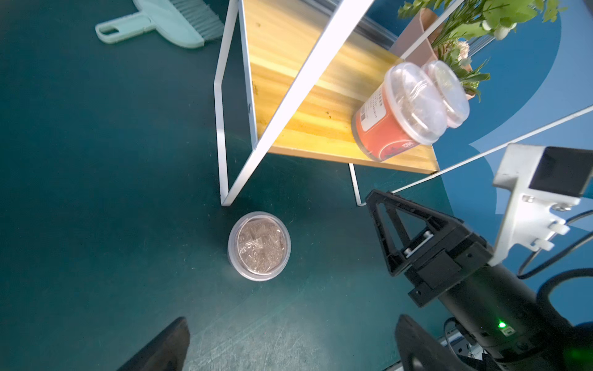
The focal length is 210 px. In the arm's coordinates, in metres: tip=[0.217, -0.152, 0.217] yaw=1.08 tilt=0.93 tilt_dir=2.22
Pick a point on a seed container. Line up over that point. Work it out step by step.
Seed container: at (259, 246)
Going straight down, the gripper lands at: (214, 293)
Gap right in the image ~ 0.035 m
Gap up in the image ~ 0.051 m
Image right, in the arm's axes = (cos(yaw), sin(yaw)) = (cos(1.08), sin(1.08)) = (0.471, 0.882)
Image up, in the arm's axes = (-sin(yaw), cos(yaw)) = (-0.882, 0.471)
Move = gap right * image right + gap up * image up = 0.035 * (0.471, 0.882) + 0.051 * (-0.882, 0.471) = (-0.028, 0.055) m
New position = tip + move = (0.217, -0.152) + (-0.028, 0.055) = (0.189, -0.097) m
Length of the move = sqrt((-0.028)**2 + 0.055**2) = 0.062 m
Lined up before moving (within 0.02 m)? 0.062 >= 0.02, so no
